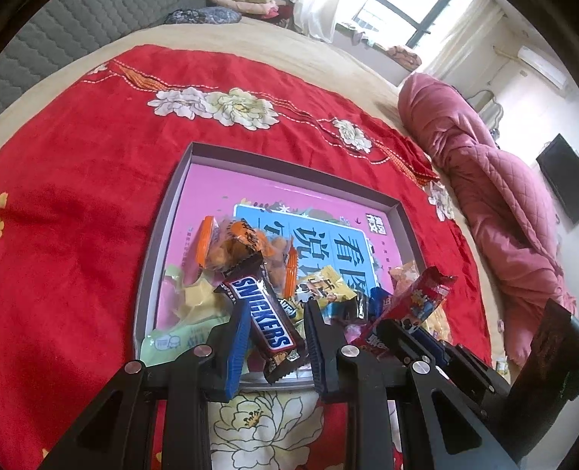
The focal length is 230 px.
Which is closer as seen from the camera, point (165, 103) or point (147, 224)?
point (147, 224)

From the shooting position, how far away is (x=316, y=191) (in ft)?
0.989

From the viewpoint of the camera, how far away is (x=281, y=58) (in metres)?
0.604

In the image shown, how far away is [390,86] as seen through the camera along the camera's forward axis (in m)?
1.183

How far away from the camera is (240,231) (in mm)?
178

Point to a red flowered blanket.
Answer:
(75, 197)

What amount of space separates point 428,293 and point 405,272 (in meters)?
0.134

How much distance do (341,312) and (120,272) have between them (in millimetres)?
194

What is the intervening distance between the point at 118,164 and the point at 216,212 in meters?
0.124

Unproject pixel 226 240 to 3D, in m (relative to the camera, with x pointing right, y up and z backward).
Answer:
(-0.048, -0.004, -0.173)

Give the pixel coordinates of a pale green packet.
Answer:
[177, 335]

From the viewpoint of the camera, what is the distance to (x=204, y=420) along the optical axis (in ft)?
0.154

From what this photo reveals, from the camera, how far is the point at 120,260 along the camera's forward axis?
0.512 ft

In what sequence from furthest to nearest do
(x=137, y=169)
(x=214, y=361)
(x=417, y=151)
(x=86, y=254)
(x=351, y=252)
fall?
(x=417, y=151), (x=351, y=252), (x=137, y=169), (x=86, y=254), (x=214, y=361)

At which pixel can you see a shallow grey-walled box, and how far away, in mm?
(158, 229), 162 mm

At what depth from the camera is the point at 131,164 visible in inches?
7.85

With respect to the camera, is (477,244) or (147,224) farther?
(477,244)

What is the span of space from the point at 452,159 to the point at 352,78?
1.770ft

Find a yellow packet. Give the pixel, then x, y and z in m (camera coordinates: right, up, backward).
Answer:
[331, 289], at (0.036, -0.046, -0.193)

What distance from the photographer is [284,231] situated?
9.67 inches

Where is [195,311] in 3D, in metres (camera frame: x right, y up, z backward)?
(-0.060, -0.049, -0.137)

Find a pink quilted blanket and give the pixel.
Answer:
[486, 197]
